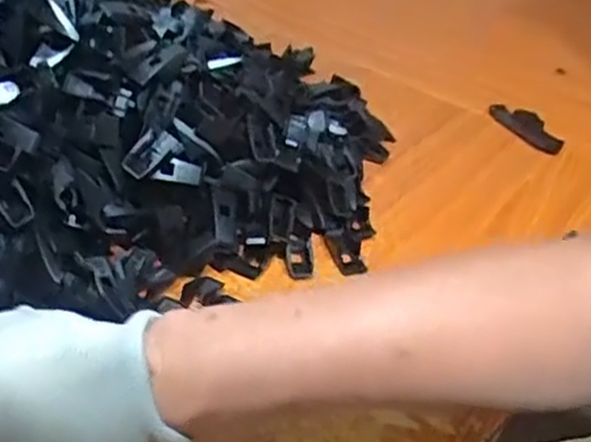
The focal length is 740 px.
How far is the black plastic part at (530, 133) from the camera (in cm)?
65.3
